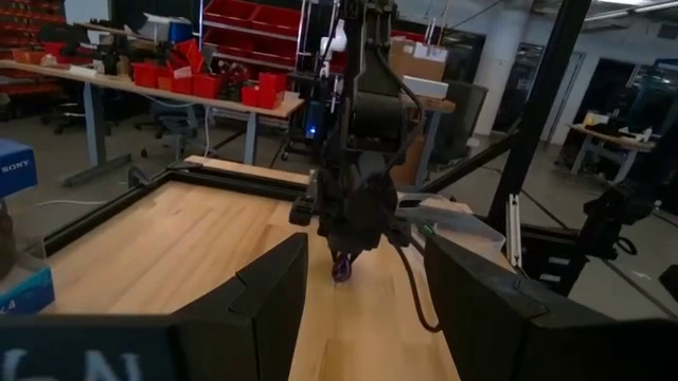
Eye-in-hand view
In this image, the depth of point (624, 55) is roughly 5.07 m.
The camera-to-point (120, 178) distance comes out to 2.72 m.
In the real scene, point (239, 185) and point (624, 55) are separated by 6.53 m, point to point.
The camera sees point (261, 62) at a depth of 3.75 m.
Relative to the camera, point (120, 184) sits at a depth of 2.59 m.
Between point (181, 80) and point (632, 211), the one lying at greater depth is point (181, 80).
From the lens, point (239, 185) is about 0.76 m away.
